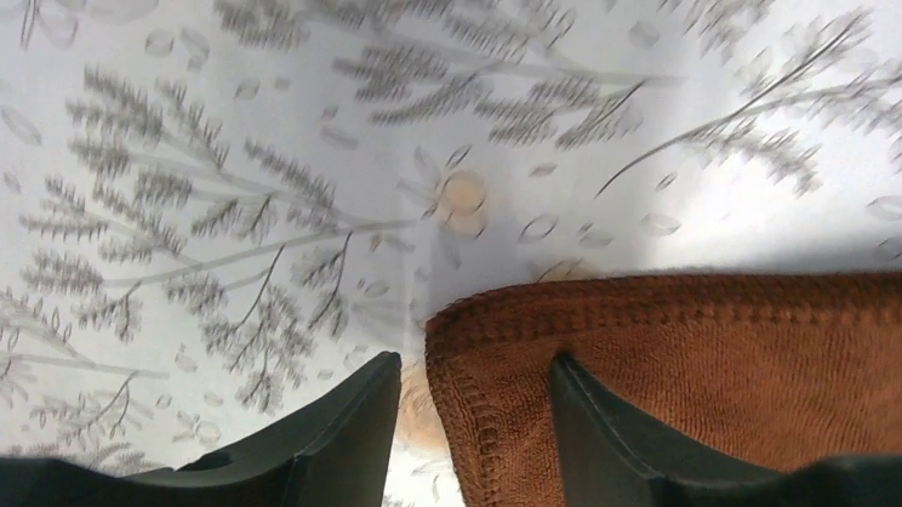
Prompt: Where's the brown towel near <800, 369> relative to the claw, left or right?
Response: For the brown towel near <800, 369>, it's right.

